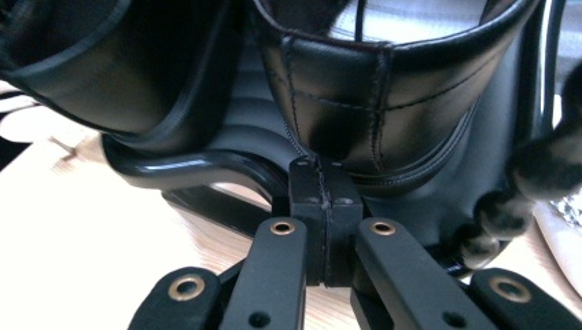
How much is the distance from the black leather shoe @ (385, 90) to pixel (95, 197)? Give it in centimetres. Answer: Approx. 36.6 centimetres
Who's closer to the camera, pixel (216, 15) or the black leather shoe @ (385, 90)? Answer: The black leather shoe @ (385, 90)
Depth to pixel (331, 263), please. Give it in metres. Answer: Approx. 0.083 metres
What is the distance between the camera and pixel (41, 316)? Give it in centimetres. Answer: Approx. 26.7 centimetres
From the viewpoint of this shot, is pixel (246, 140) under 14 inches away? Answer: Yes
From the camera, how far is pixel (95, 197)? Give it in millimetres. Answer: Approx. 336 millimetres
